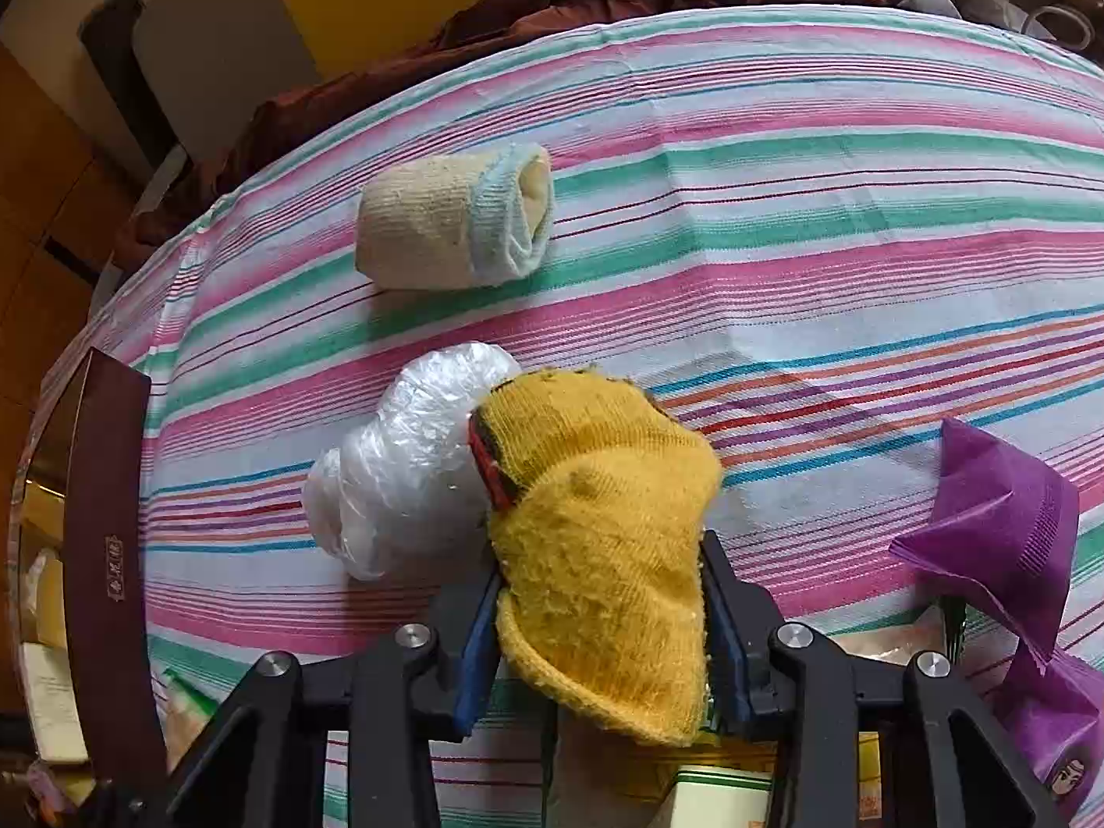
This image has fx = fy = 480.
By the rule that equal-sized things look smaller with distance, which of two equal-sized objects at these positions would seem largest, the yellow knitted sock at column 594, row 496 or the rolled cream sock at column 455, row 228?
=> The yellow knitted sock.
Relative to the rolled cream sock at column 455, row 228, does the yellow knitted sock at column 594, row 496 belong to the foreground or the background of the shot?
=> The foreground.
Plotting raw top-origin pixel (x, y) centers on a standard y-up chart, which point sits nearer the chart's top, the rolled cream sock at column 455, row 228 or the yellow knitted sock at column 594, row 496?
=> The yellow knitted sock.
